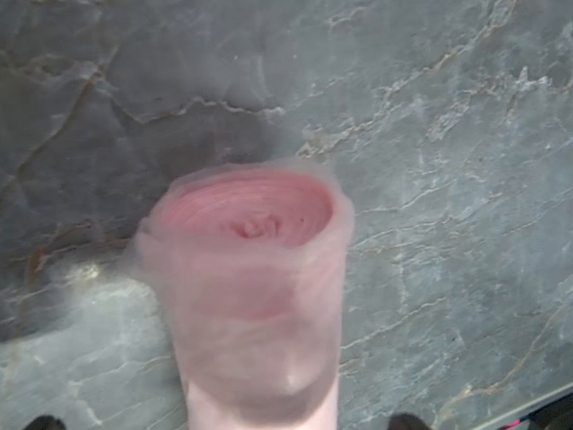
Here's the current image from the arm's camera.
Q1. Which is nearer to the camera, would you say: the spot at pixel [494, 129] or the spot at pixel [307, 168]?
A1. spot at pixel [307, 168]

Q2. Seen from the camera, which is farther off, the spot at pixel [423, 115] or the spot at pixel [7, 107]?
A2. spot at pixel [423, 115]

Q3. I'm checking: the spot at pixel [43, 152] further than 2 in from the camera? Answer yes or no.
A3. Yes.

Q4. Can you tell how far the spot at pixel [437, 332] is from the camera in inches? Number only.
A4. 8.1

Q5. What is the distance between the camera and the spot at pixel [430, 407] in inches? Number only.
A5. 9.0

